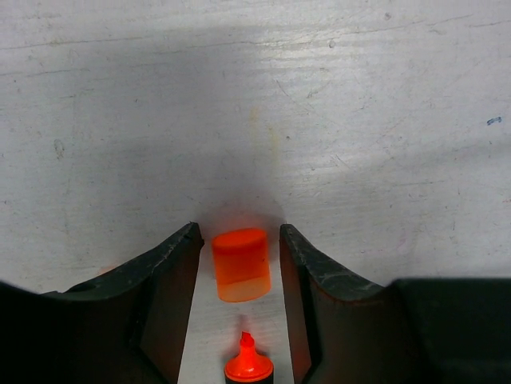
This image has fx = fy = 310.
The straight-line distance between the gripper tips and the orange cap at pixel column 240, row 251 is 1.2 cm.
